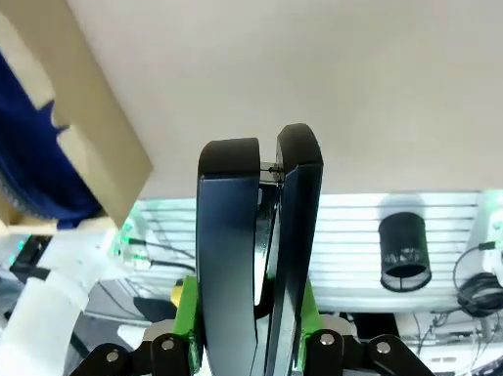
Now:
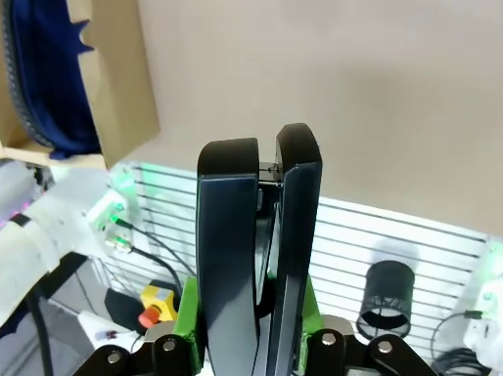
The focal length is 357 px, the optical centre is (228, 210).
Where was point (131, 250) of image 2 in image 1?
[151, 264]
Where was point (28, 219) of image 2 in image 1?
[48, 270]
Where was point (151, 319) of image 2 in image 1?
hidden
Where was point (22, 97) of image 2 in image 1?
[13, 189]
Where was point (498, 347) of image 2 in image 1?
out of view
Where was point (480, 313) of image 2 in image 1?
[493, 244]
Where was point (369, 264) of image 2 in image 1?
[378, 220]
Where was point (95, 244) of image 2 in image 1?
[116, 269]
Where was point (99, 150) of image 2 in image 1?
[103, 211]
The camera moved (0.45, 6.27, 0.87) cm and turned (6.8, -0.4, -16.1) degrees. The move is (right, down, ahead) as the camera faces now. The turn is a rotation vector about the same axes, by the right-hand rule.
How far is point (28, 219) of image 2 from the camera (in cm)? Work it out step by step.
Match in image 1: (48, 270)
Lens distortion: too large to triangulate
Depth by eye: about 53.8 cm
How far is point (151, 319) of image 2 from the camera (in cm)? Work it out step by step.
Match in image 1: hidden, so can't triangulate
Depth by eye: about 73.7 cm
